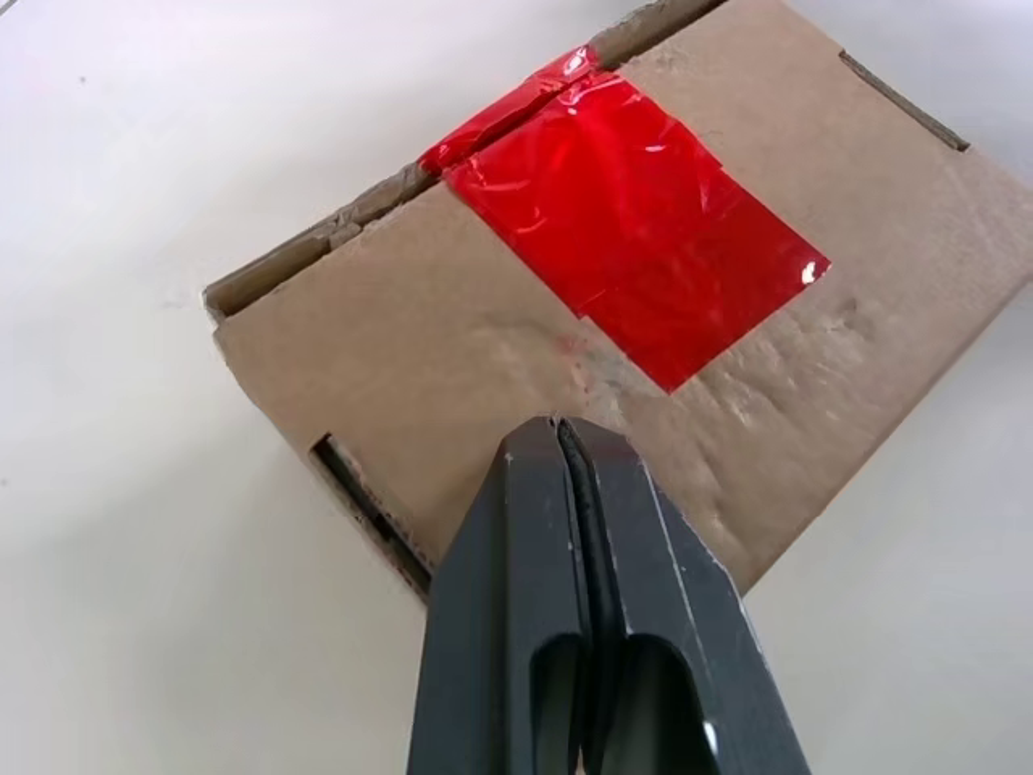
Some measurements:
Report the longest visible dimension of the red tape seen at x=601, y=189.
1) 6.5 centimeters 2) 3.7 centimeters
1
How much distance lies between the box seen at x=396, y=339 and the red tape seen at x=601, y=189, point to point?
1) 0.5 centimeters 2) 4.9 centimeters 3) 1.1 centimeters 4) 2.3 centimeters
2
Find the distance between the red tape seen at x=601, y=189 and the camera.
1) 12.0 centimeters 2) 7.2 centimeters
1
